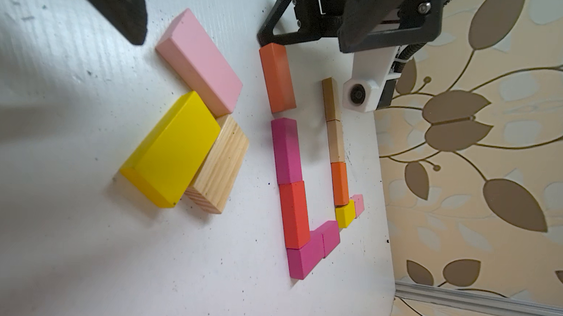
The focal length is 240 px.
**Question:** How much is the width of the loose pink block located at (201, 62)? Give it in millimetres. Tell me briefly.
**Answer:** About 31mm.

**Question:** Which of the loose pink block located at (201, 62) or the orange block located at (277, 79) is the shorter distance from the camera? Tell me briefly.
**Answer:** It looks like the loose pink block is nearer.

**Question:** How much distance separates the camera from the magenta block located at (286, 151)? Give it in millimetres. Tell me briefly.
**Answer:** It's 229mm away.

